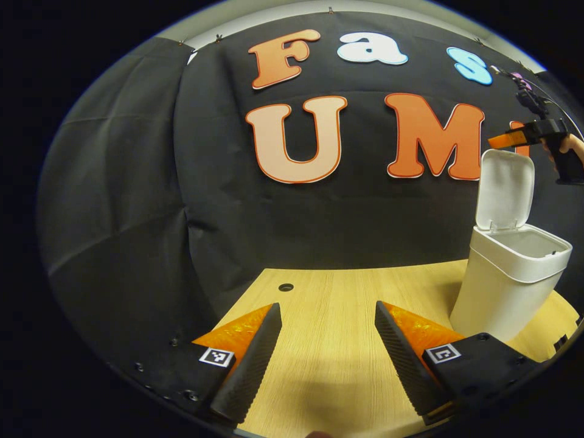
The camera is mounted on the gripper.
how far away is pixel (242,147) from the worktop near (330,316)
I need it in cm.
67.0
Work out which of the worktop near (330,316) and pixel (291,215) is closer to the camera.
worktop near (330,316)
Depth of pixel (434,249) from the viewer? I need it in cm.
58.5
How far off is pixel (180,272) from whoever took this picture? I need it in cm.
51.4
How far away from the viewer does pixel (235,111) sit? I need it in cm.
55.2
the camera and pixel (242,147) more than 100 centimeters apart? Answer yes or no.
no
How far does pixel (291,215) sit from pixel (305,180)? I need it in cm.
14.3
